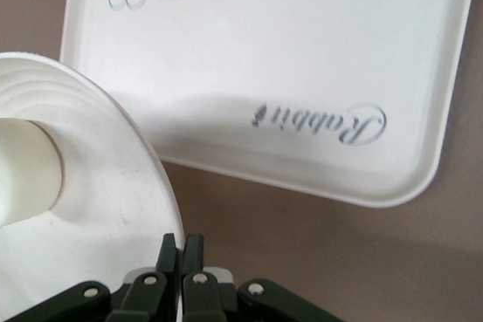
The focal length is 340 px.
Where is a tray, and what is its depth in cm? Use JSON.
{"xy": [282, 53], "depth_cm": 23.9}
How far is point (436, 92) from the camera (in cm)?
20.0
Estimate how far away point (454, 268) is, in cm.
20.0
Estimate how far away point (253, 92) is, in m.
0.248
